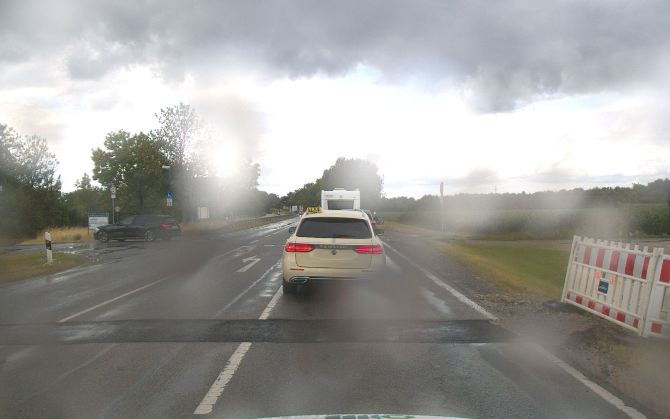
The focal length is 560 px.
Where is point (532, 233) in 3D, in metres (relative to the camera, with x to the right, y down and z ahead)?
(12.88, 1.77, 37.76)

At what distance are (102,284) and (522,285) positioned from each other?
8.96 meters

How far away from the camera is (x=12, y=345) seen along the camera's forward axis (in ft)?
21.4

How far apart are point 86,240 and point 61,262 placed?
21.7m

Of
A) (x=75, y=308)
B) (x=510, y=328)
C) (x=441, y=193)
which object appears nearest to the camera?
(x=510, y=328)

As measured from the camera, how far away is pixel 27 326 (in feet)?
25.3

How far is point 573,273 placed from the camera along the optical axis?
865 cm

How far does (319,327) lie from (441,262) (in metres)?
9.26

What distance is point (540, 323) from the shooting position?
7.54 m

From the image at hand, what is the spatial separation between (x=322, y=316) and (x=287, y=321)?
0.55 metres

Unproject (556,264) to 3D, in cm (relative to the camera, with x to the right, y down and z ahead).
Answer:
(777, 201, 2024)

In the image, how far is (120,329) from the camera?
7.16m

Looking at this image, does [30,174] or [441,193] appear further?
[30,174]

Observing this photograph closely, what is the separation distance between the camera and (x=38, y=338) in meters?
6.73

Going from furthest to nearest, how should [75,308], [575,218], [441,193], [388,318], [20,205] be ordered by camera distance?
[20,205], [575,218], [441,193], [75,308], [388,318]

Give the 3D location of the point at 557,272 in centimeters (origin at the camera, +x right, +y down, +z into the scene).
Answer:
(696, 203, 1804)

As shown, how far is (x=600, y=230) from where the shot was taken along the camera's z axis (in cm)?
3845

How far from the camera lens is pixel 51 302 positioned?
966cm

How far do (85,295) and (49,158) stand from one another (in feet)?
186

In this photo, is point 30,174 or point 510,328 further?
point 30,174

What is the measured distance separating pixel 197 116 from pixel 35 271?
42.1 m

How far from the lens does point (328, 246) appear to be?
30.1 feet

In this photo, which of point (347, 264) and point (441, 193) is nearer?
point (347, 264)
